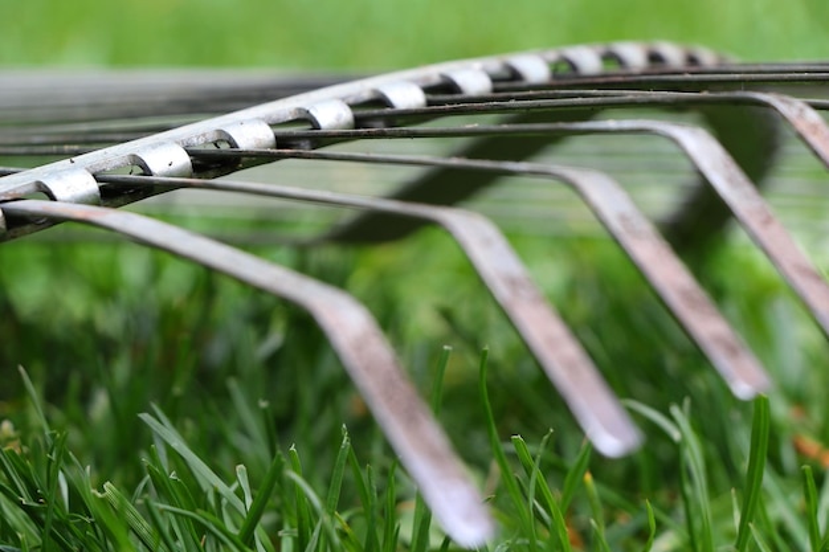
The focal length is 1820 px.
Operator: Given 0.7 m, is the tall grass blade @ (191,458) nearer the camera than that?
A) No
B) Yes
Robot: B)
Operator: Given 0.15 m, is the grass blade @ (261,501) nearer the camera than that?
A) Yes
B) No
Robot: B)
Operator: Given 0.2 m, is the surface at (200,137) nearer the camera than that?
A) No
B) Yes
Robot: A)
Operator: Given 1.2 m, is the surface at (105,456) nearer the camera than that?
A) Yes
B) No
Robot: A)
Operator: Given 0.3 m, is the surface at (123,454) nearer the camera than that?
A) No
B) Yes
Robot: A)
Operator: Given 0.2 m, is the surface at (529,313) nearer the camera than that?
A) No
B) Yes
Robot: A)
